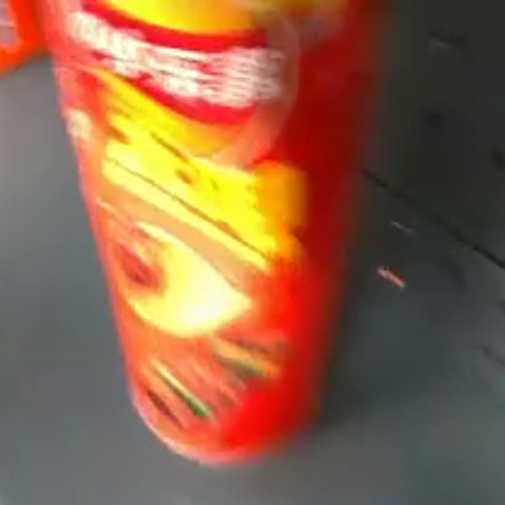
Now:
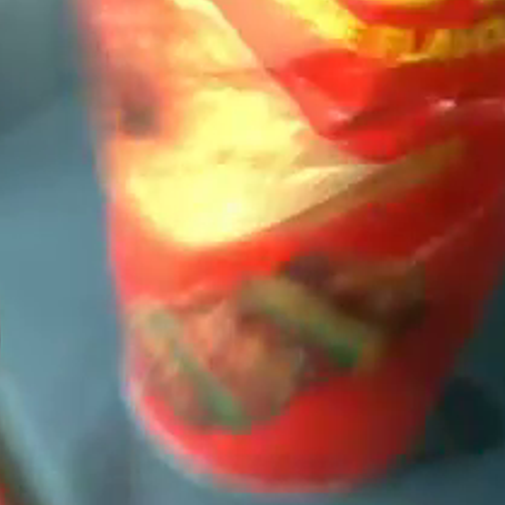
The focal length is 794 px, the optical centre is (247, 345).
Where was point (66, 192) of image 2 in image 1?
out of view
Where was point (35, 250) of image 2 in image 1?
out of view
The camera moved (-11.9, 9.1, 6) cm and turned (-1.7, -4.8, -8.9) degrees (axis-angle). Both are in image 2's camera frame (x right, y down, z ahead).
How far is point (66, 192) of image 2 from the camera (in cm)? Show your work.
Match in image 1: out of view, so can't triangulate
Depth ≈ 22.8 cm
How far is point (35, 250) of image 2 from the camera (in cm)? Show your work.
Match in image 1: out of view, so can't triangulate
Depth ≈ 21.7 cm
